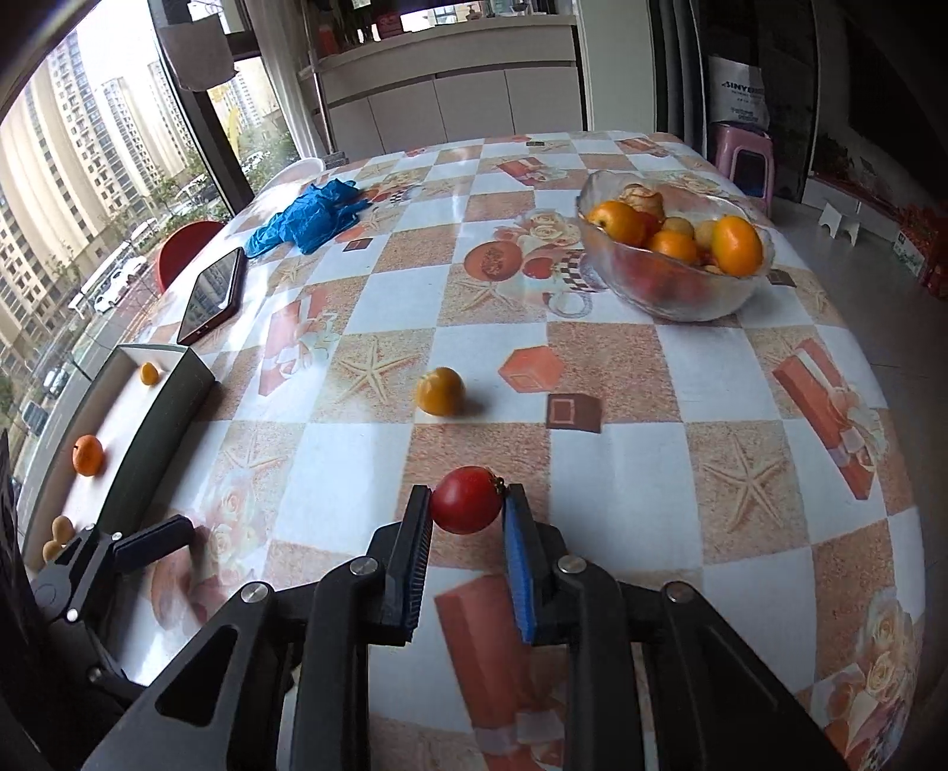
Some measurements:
### Camera distance of the phone? Round it.
30 cm

### To grasp the loose orange, what opening width is needed? Round it.
2 cm

### Tell me the distance from the camera to the loose orange. Round it.
16 cm

### farther from camera: the small red fruit or the red chair?
the red chair

